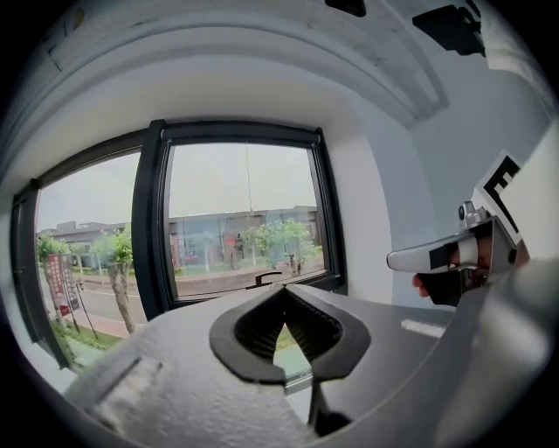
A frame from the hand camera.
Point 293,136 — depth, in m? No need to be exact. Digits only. 0.69
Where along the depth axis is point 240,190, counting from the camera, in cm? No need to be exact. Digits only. 63
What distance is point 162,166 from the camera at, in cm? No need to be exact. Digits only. 46
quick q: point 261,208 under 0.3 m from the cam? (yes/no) No.
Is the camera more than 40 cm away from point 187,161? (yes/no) Yes.
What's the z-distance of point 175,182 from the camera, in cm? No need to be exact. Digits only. 53
